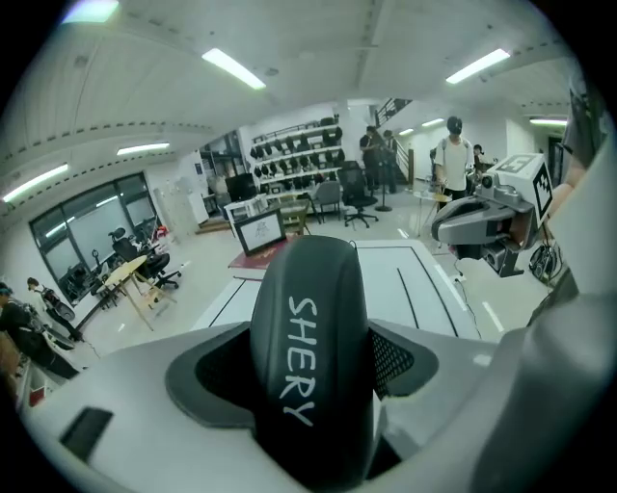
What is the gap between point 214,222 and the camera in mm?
4212

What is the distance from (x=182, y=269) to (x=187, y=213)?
264.7cm

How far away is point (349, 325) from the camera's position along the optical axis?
0.08 metres

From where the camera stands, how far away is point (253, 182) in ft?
8.54

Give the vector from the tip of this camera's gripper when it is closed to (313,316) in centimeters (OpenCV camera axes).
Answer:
(-0.4, -1.6, -3.5)

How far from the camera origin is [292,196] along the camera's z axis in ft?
9.84

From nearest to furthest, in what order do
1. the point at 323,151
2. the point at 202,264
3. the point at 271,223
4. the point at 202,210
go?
1. the point at 271,223
2. the point at 202,264
3. the point at 323,151
4. the point at 202,210

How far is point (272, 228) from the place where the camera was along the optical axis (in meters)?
0.47

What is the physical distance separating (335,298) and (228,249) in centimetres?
298.5

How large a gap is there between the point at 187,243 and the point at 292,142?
3849 mm

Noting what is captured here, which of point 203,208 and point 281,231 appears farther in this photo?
point 203,208

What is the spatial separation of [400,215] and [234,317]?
10.900 ft

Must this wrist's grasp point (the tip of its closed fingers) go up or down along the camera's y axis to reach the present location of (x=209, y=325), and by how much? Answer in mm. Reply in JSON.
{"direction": "down", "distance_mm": 132}

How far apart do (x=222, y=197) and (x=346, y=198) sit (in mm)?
4542

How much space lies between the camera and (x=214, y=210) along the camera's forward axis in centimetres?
493.9

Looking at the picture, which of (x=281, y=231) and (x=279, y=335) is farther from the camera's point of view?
(x=281, y=231)

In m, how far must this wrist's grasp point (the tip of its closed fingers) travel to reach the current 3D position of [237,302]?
0.31

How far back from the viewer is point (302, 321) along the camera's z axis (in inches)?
2.91

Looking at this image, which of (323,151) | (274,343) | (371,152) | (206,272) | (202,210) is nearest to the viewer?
(274,343)

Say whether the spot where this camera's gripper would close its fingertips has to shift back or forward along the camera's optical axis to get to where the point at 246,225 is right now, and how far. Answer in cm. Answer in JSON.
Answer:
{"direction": "forward", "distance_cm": 30.5}

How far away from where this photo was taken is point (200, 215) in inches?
168.31

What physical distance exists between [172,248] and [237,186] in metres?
2.98

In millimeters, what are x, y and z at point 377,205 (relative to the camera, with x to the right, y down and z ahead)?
(1736, -1051, 3330)

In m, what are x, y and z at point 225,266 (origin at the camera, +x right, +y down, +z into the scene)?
(-1.304, 0.294, 2.122)

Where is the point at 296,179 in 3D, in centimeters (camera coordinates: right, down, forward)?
(-23.8, -149.2, 299.1)

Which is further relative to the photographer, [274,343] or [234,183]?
[234,183]

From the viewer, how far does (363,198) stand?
2445 millimetres
